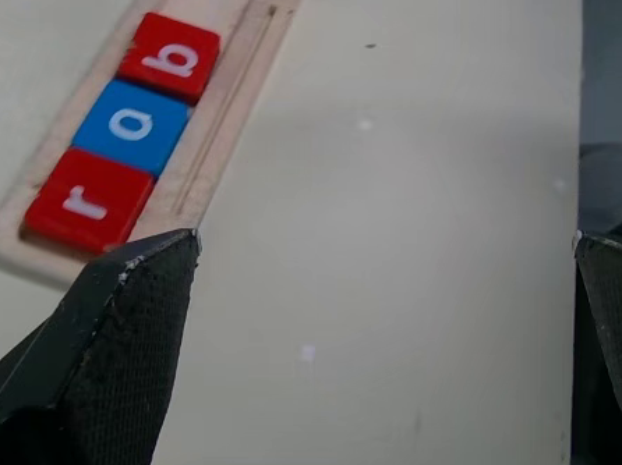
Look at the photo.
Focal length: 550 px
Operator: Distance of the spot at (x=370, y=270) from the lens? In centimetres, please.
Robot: 19.5
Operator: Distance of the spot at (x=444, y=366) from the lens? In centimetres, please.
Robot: 18.5
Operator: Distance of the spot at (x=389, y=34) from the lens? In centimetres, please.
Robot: 24.0
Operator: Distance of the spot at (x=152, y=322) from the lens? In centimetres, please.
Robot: 8.1
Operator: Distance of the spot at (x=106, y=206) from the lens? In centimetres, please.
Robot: 18.1
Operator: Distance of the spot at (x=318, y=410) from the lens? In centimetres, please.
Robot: 17.3
